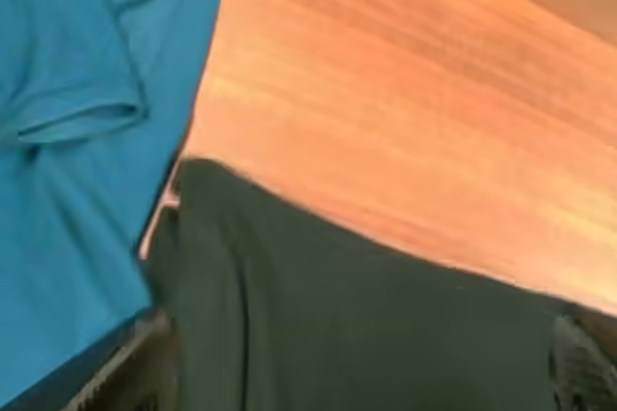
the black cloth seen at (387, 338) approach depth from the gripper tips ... 7.7 inches
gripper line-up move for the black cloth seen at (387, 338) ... 0.4 inches right and 8.1 inches down
